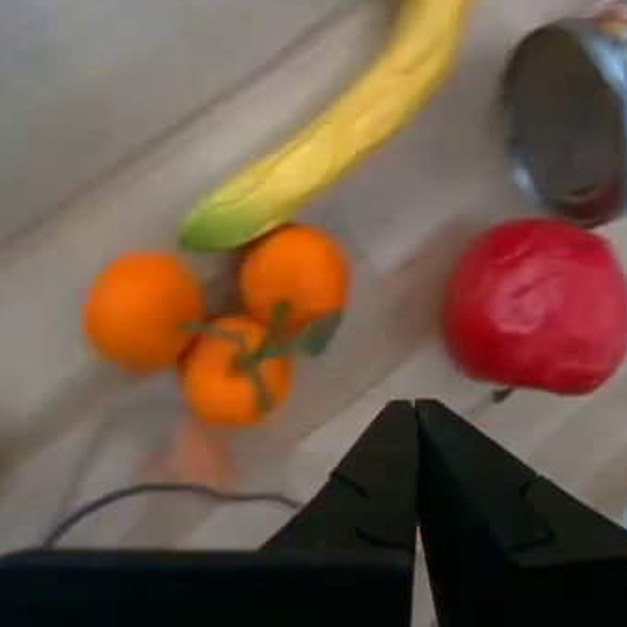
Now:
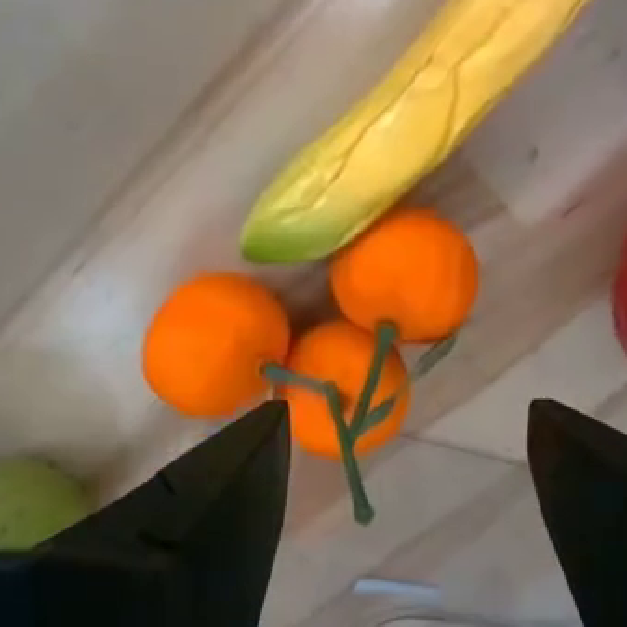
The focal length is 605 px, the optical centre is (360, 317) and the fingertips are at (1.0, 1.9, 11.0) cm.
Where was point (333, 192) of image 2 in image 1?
[256, 194]
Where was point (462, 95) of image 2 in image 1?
[345, 145]
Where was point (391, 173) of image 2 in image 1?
[298, 185]
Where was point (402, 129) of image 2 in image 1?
[307, 160]
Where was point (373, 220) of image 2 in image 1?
[278, 224]
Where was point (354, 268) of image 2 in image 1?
[262, 259]
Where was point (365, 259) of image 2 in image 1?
[271, 253]
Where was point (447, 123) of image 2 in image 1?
[333, 162]
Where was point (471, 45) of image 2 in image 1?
[352, 117]
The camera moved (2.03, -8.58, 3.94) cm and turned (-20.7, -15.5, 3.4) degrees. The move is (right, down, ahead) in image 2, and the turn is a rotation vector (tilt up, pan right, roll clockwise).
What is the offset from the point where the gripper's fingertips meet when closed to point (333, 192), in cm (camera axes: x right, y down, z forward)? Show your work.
Same point in image 1: (256, 194)
Lens distortion: small
With the camera's turn undone = (256, 194) rotated by (20.7, 15.5, -3.4) degrees = (404, -59)
Disparity in y = -59 − 192 = -251 px
Pixels from centre = -59 − 317 = -376 px
Depth = (focal length × move down − pixels from centre × move ahead) / disparity = (605 × (-8.58) − (-376) × 3.94) / (-251) = (-5190.9 − (-1481.44)) / (-251) = -3709.46 / (-251) = 14.8 cm
Right of the camera = (x − centre x) × depth / focal length = (333 − 360) × 14.8 / 605 = -0.7 cm
Down from the camera = (y − centre y) × depth / focal length = (192 − 317) × 14.8 / 605 = -3.1 cm
Offset = (right, down, depth) − fingertips = (-0.7, -3.1, 14.8) − (1.0, 1.9, 11.0) = (-1.7, -5.0, 3.8) cm
Between the fingers? no
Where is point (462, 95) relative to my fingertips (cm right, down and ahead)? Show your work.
Same point in image 1: (345, 145)
Lens distortion: small
With the camera's turn undone = (345, 145) rotated by (20.7, 15.5, -3.4) degrees = (507, -148)
Disparity in y = -148 − 95 = -243 px
Pixels from centre = -148 − 317 = -465 px
Depth = (focal length × move down − pixels from centre × move ahead) / disparity = (605 × (-8.58) − (-465) × 3.94) / (-243) = (-5190.9 − (-1832.1)) / (-243) = -3358.8 / (-243) = 13.8 cm
Right of the camera = (x − centre x) × depth / focal length = (462 − 360) × 13.8 / 605 = 2.3 cm
Down from the camera = (y − centre y) × depth / focal length = (95 − 317) × 13.8 / 605 = -5.1 cm
Offset = (right, down, depth) − fingertips = (2.3, -5.1, 13.8) − (1.0, 1.9, 11.0) = (1.3, -7.0, 2.8) cm
Between the fingers? no
